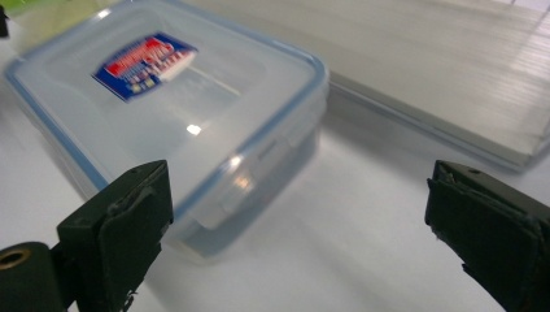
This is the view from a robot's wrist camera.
- I want to know how far the spot at pixel x=327, y=280 is from the camera. I need it in cm. Roughly is fine. Number only.
= 15
- The spot at pixel x=522, y=44: more than 32 cm from the lens or not? True or false?
= false
- Which of these is closer to the viewer: the spot at pixel x=533, y=25 or the spot at pixel x=455, y=125?
= spot at pixel x=455, y=125
- Measure how far the spot at pixel x=488, y=30 and the spot at pixel x=533, y=25 are from each other. I need it in cm. Roughly is fine. Number only.
= 3
- distance the spot at pixel x=449, y=25 and the spot at pixel x=332, y=112
I need it in cm. Roughly is fine. Number only.
= 13
- Please report the distance between the lens and the spot at pixel x=488, y=30. I need it in cm. Roughly is fine. Number only.
= 22
